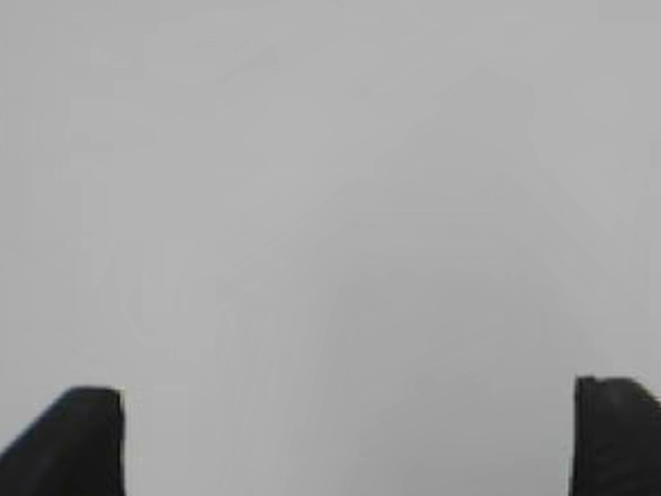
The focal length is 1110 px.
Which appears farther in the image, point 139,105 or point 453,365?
point 139,105

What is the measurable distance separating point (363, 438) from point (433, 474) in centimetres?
2.6

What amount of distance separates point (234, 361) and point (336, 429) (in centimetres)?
4.4

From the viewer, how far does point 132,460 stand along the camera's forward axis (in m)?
0.367

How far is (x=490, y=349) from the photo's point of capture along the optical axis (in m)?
0.389

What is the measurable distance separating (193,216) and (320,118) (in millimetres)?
68

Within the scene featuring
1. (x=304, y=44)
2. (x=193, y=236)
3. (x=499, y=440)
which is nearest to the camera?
(x=499, y=440)

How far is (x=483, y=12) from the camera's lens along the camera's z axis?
0.483 metres

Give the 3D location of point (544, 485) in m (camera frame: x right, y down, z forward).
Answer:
(0.070, 0.077, 0.362)

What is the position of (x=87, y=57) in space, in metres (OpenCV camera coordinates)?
(-0.102, -0.080, 0.468)

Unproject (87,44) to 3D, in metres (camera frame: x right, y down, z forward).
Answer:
(-0.102, -0.086, 0.472)

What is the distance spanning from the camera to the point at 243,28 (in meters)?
0.477

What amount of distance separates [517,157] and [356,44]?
3.47 inches

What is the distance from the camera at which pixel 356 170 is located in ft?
1.422

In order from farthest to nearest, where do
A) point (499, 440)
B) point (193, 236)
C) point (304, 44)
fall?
point (304, 44), point (193, 236), point (499, 440)

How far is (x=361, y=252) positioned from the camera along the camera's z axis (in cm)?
41.3

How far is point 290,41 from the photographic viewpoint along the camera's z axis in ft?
1.550

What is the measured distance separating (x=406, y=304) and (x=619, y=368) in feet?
0.255

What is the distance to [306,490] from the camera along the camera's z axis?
1.185 ft

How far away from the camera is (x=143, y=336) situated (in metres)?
0.393

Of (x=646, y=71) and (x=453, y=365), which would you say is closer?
(x=453, y=365)

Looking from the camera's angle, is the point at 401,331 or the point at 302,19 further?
the point at 302,19

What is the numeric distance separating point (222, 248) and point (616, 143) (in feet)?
0.533
